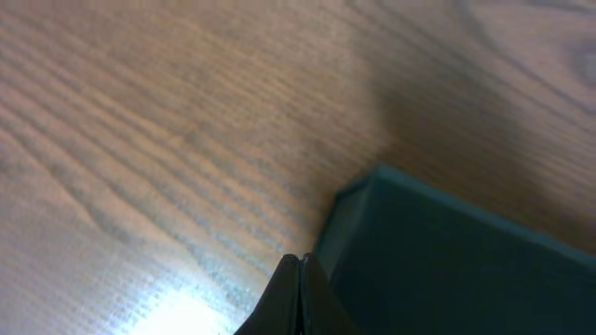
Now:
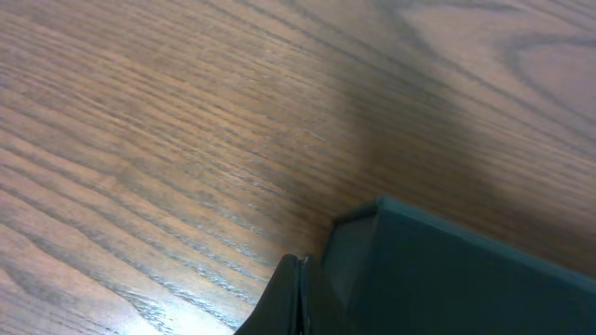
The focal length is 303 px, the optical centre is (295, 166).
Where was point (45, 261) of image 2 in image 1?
[118, 204]
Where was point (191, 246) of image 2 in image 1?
[246, 207]
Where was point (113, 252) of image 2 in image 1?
[176, 205]
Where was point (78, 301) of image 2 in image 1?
[145, 242]
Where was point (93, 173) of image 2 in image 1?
[164, 131]
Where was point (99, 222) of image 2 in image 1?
[166, 176]
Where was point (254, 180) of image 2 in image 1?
[310, 155]
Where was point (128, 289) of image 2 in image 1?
[188, 239]
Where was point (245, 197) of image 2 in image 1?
[300, 169]
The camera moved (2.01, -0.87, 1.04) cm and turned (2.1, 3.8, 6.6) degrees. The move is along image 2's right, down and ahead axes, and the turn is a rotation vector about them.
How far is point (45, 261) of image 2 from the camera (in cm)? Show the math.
Same point in image 1: (118, 204)
Lens distortion: small
Without the rotation = (118, 204) rotated by (-2.1, -3.8, -6.6) degrees = (95, 239)
Disparity in x = 95 - 45 = 50 px
Pixels from centre = 95 - 295 = -200 px
Depth = (focal length × move right - pixels from centre × move ahead) / disparity = (303 × 2.01 - (-200) × 1.04) / 50 = (609.03 - (-208)) / 50 = 817.03 / 50 = 16.3 cm
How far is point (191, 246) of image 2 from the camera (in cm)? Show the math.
Same point in image 1: (246, 207)
Lens distortion: small
Without the rotation = (246, 207) rotated by (-2.1, -3.8, -6.6) degrees = (231, 226)
Disparity in x = 231 - 191 = 40 px
Pixels from centre = 231 - 295 = -64 px
Depth = (focal length × move right - pixels from centre × move ahead) / disparity = (303 × 2.01 - (-64) × 1.04) / 40 = (609.03 - (-66.56)) / 40 = 675.59 / 40 = 16.9 cm
